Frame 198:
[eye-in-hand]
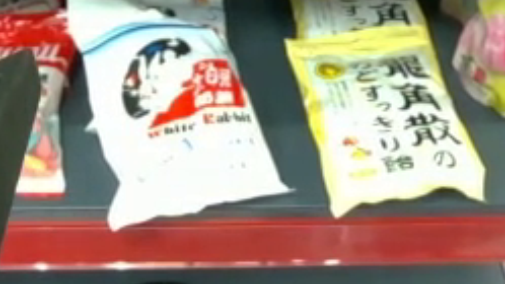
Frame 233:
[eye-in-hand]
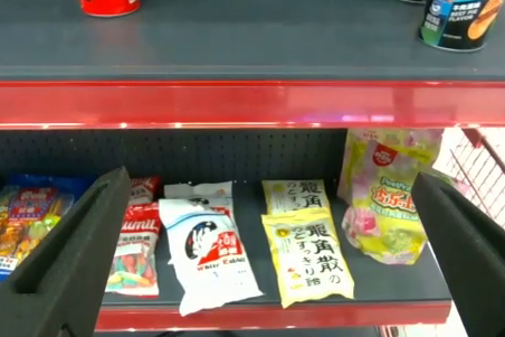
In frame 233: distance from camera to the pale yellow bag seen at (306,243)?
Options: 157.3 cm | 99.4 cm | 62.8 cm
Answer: 62.8 cm
